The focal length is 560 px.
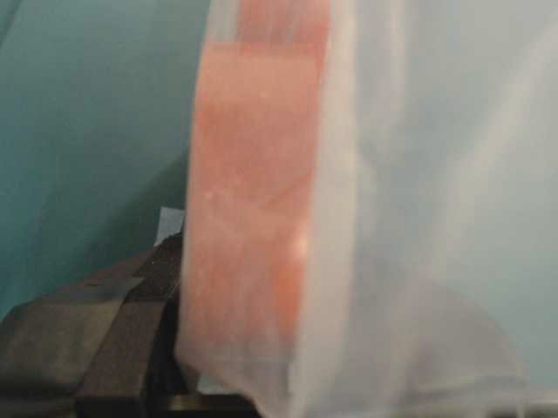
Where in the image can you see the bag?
(367, 218)

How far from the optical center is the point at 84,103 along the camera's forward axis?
209 millimetres

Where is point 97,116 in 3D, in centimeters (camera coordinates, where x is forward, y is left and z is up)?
(20.7, 6.4, 3.4)

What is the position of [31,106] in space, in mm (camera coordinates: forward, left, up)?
(206, 88, 37)

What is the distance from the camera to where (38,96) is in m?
0.21

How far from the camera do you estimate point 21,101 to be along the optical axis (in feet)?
0.68

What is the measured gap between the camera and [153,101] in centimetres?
21.1

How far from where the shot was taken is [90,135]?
20.4cm

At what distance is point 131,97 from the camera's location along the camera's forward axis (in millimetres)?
211

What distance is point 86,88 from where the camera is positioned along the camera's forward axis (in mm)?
212

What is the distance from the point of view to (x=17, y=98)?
20.7 cm
